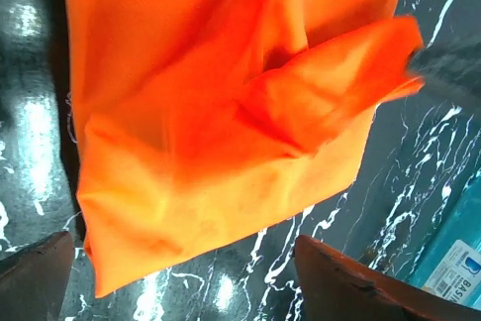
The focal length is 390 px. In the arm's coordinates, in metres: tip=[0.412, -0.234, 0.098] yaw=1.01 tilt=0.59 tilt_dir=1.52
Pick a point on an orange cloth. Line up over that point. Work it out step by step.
Orange cloth: pixel (233, 67)
Going straight down, the gripper lands at: (125, 167)
Gap right in the picture ≈ 0.063 m
Gap up in the picture ≈ 0.041 m
Picture right, in the arm's axes = (cos(yaw), sin(yaw)) = (cos(1.01), sin(1.01)) = (0.532, 0.847)
Picture up, in the arm's axes = (-sin(yaw), cos(yaw)) = (-0.847, 0.532)
Move = gap right × picture right + gap up × picture up = 0.063 × (0.532, 0.847) + 0.041 × (-0.847, 0.532) = (-0.001, 0.075) m
Goal = tip + move = (0.412, -0.234) + (-0.001, 0.075) = (0.411, -0.159) m
Distance to move = √((-0.001)² + 0.075²) = 0.075 m
Lined up to begin with (within 0.02 m)? 0.075 ≥ 0.02, so no
